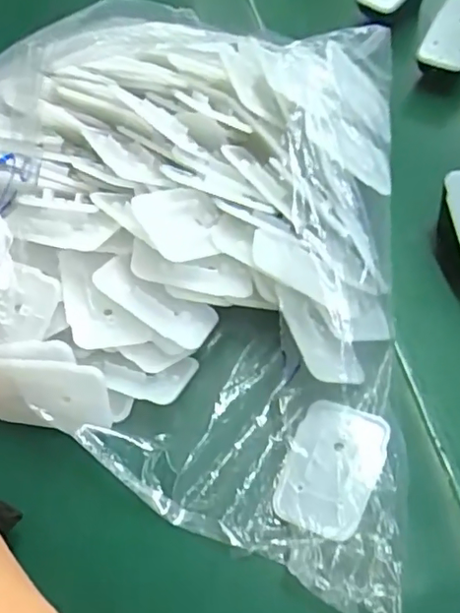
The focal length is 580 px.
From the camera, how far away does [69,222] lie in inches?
12.75

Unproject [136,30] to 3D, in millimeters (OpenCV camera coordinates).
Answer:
(-58, -171, 370)

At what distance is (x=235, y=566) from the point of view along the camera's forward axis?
266 millimetres

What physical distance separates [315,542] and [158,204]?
0.640 ft

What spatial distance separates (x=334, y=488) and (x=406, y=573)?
49 mm

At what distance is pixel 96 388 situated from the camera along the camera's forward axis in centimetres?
29.7

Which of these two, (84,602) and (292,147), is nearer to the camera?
(84,602)

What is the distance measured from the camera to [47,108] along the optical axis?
363 millimetres

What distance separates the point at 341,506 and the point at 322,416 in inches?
1.91

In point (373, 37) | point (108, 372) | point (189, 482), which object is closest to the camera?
point (189, 482)

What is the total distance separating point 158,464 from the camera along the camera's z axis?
0.29 meters

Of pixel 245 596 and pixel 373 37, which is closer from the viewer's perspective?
pixel 245 596

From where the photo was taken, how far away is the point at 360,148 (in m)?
0.35

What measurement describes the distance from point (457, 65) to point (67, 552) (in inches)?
17.24

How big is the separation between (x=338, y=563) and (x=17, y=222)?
0.24 m

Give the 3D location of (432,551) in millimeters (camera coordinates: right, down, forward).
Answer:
(94, 113, 262)

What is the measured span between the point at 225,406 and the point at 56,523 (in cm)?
10.7

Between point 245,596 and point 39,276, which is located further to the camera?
point 39,276

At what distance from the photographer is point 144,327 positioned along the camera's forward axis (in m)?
0.32

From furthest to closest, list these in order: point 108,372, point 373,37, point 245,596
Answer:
point 373,37, point 108,372, point 245,596

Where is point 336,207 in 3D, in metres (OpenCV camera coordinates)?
(0.059, -0.055, 0.328)

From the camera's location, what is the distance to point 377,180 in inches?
13.65

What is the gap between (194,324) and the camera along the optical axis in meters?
0.32
